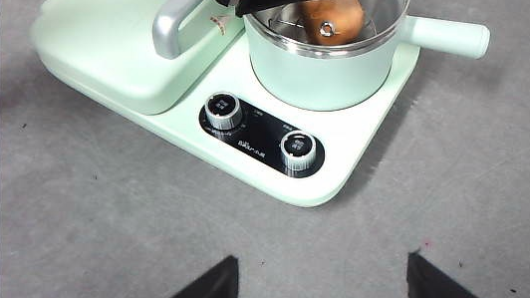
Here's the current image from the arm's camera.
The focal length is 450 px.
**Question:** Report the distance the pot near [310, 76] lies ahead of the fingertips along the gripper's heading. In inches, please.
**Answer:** 11.9 in

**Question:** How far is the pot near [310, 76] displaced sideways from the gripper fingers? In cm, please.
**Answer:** left by 1.1 cm

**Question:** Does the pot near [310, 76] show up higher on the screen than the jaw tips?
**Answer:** yes

